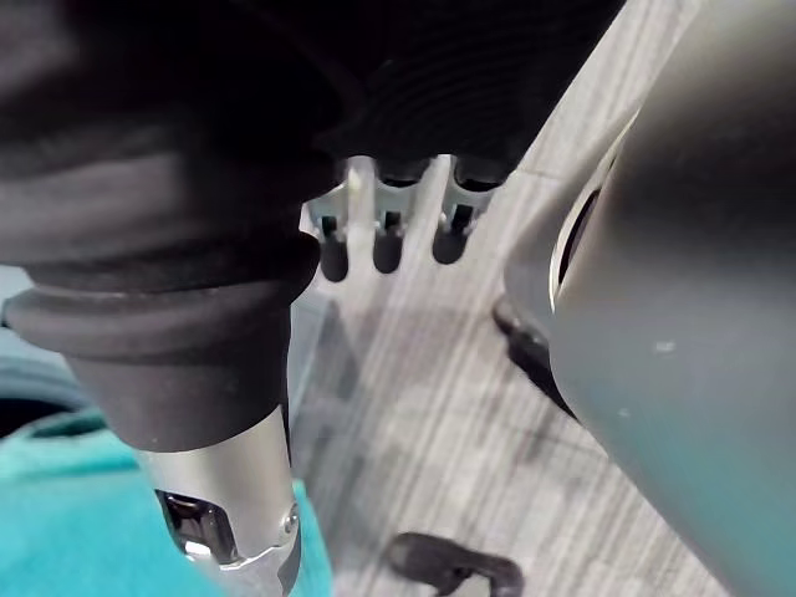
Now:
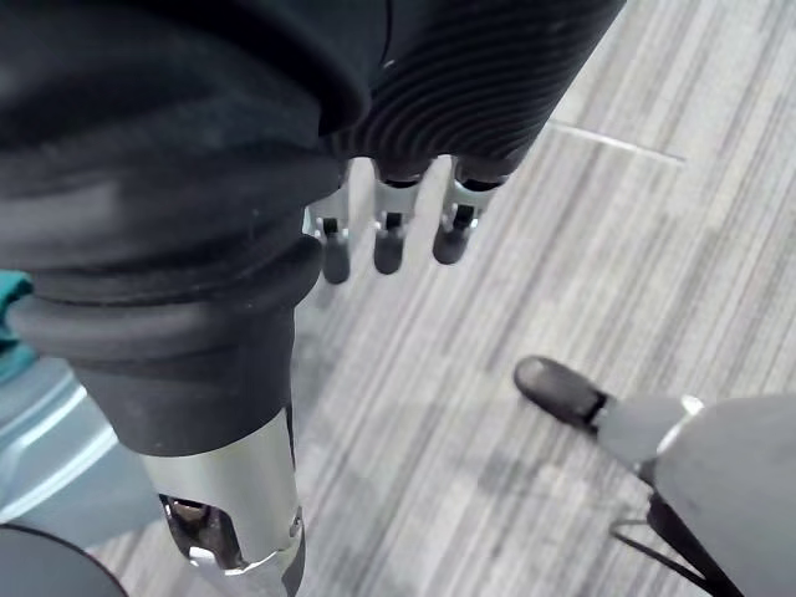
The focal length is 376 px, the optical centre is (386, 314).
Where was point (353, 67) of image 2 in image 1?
on the gripper
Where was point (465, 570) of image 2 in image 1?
out of view
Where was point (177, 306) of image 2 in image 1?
on the gripper
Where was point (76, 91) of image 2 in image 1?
on the gripper
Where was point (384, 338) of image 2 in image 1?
[445, 431]
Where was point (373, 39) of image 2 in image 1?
on the gripper
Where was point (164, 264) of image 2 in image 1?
on the gripper
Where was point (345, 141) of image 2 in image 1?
on the gripper
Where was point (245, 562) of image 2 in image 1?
on the gripper
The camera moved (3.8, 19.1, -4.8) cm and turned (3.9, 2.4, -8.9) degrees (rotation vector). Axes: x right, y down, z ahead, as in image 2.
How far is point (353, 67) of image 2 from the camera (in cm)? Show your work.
In image 1: it moves with the camera, so can't triangulate
Depth ≈ 5.1 cm
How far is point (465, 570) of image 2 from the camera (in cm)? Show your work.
In image 1: out of view, so can't triangulate
Depth ≈ 54.9 cm
